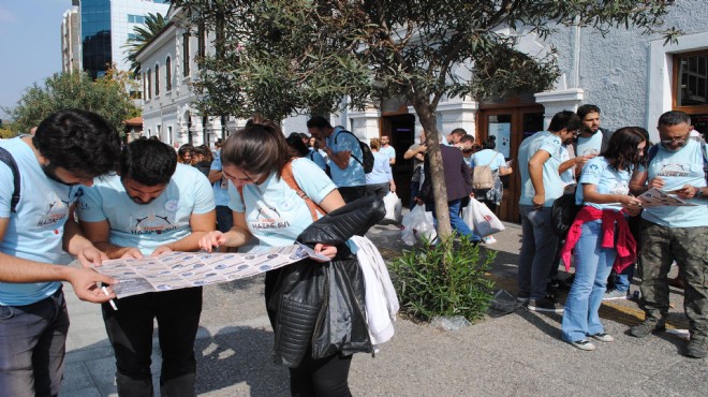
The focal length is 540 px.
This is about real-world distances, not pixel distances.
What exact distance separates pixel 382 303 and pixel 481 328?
7.44ft

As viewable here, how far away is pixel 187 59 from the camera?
28.3 meters

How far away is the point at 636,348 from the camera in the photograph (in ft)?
13.4

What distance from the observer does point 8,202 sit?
2041 millimetres

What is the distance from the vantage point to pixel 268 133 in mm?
2406

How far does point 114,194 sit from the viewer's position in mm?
2533

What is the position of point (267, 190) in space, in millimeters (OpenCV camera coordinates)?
(-400, -37, 2482)

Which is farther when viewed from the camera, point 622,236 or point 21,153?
point 622,236

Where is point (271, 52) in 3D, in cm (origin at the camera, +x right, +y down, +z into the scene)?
(-62, -111, 406)

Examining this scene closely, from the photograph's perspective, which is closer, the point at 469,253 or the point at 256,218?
the point at 256,218

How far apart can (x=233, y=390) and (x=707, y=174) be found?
371 centimetres

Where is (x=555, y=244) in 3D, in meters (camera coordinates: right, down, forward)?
(1.81, 0.41, 4.80)

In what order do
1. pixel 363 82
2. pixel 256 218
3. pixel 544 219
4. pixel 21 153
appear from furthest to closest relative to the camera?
pixel 544 219, pixel 363 82, pixel 256 218, pixel 21 153

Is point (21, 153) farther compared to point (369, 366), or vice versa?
point (369, 366)

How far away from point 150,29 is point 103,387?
155 feet

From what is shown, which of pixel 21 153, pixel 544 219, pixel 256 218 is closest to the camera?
pixel 21 153

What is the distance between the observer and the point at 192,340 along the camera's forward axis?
277 centimetres

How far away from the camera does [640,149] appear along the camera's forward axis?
163 inches

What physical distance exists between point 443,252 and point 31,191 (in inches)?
130

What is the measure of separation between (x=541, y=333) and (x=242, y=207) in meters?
2.90

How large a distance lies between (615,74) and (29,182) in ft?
26.1

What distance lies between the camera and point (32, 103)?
37594 millimetres

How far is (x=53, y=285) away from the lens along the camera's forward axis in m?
2.33
